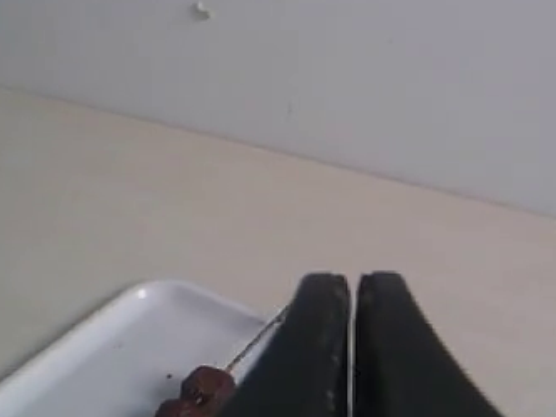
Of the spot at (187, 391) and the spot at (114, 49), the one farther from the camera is the spot at (114, 49).
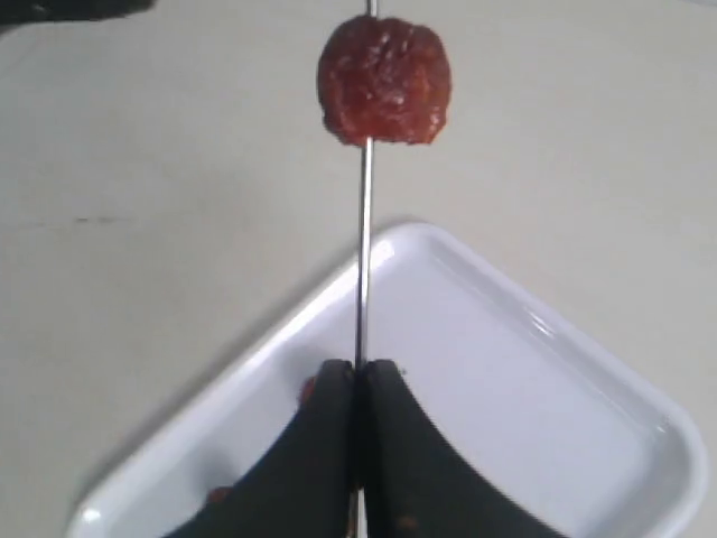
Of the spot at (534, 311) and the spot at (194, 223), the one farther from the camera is the spot at (194, 223).
